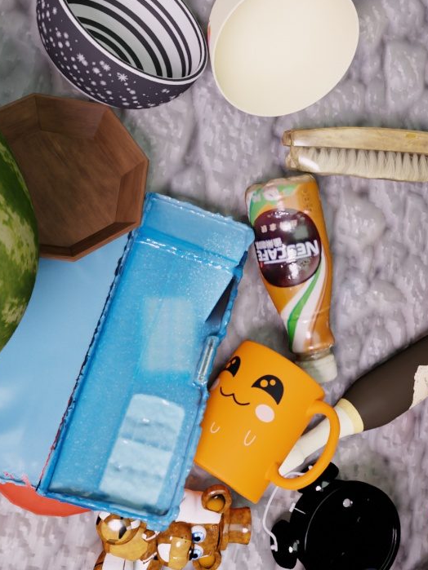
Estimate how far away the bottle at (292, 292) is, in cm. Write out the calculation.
Edge pixels: (280, 177), (321, 383)
True span ≈ 16.9 cm
Span in pixels = √((321 − 280)² + (383 − 177)²) = 210 px
Focal length ≈ 750 px
Distance = focal length × true span / span in pixels = 750 × 16.9 / 210 = 60.4 cm
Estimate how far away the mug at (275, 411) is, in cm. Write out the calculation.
Edge pixels: (209, 386), (326, 468)
True span ≈ 10.6 cm
Span in pixels = √((326 − 209)² + (468 − 386)²) = 143 px
Distance = focal length × true span / span in pixels = 750 × 10.6 / 143 = 55.6 cm
